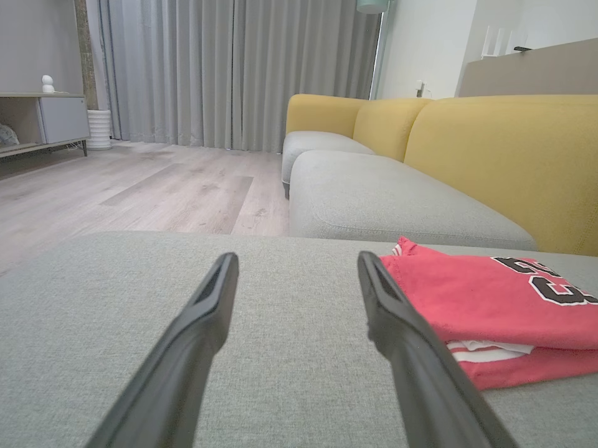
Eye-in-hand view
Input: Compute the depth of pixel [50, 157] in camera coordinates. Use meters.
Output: 2.42 metres
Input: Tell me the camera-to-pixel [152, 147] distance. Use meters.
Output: 3.30 metres
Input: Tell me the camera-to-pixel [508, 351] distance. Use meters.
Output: 0.24 metres
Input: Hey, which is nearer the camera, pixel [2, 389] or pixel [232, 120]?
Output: pixel [2, 389]
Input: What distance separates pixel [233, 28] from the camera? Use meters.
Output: 3.22 metres
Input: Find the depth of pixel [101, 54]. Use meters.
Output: 3.19 metres
